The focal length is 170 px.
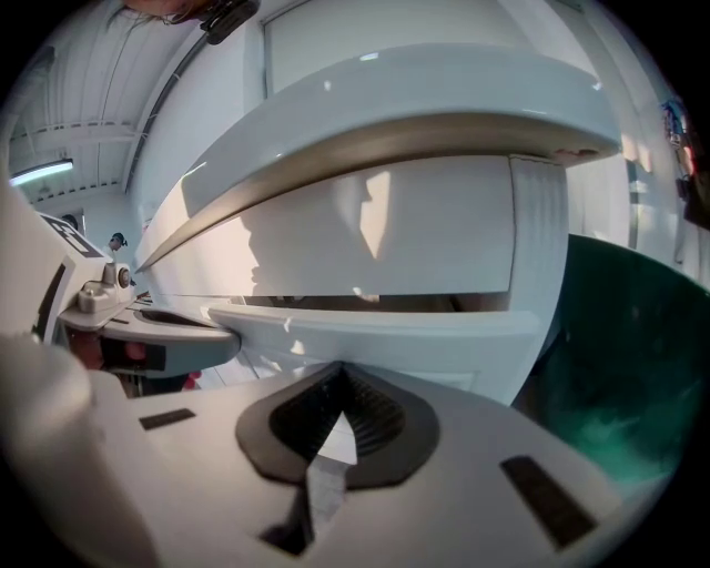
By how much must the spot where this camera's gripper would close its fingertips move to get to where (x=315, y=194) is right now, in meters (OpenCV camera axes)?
(-0.019, -0.119, 0.008)

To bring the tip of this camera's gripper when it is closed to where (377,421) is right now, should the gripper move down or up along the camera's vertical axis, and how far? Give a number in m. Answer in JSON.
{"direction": "down", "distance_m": 0.019}

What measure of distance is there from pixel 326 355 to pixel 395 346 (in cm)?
4.8

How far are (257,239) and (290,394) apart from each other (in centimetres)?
12.5

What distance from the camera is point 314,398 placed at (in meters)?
0.079

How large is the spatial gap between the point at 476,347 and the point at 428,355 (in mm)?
28

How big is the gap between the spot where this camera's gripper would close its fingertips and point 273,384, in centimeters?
4.6

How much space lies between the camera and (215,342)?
100 millimetres

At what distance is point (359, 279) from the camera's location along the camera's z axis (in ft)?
0.411

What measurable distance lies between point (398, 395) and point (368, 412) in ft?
0.082

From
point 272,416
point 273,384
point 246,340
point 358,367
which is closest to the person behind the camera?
point 272,416

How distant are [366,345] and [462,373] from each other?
0.205 feet

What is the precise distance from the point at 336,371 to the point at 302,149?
13.8 cm

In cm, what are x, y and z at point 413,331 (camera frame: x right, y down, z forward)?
(3.5, 2.7, 8.8)

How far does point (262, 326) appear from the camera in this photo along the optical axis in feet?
0.394

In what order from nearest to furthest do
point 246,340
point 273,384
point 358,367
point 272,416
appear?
point 272,416, point 273,384, point 358,367, point 246,340

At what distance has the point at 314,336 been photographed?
10.8 centimetres

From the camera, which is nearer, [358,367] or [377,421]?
[377,421]

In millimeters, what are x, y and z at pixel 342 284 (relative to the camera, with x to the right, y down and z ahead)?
(-7, 1, 127)

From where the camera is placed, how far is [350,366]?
101mm

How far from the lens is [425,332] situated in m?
0.086

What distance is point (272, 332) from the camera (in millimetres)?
118

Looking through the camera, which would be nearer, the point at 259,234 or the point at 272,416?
the point at 272,416

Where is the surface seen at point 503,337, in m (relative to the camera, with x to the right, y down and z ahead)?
(0.082, 0.029, 0.069)

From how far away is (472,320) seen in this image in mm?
82

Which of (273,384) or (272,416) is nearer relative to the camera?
(272,416)

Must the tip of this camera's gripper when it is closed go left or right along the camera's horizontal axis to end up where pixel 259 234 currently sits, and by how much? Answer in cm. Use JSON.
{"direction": "left", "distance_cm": 7.4}
